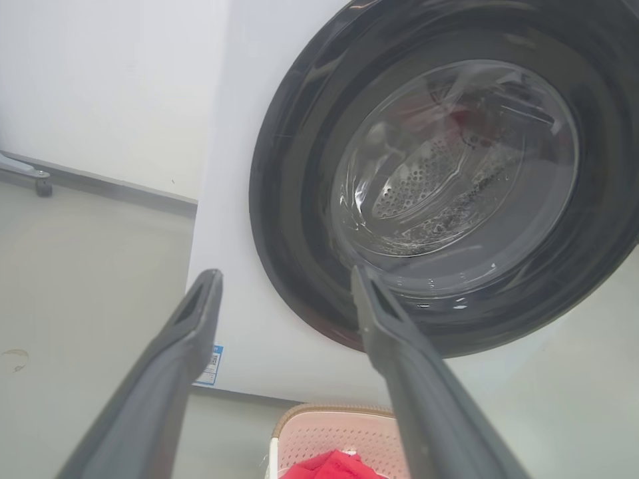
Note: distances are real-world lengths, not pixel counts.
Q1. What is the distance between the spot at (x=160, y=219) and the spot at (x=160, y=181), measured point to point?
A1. I get 13.1 centimetres.

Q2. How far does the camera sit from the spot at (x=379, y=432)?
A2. The camera is 52.7 centimetres from the spot at (x=379, y=432).

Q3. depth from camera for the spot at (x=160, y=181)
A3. Around 107.9 centimetres.

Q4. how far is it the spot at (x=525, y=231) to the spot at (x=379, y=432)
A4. That's roughly 37.7 centimetres.

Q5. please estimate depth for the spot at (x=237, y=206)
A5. Roughly 40.4 centimetres.

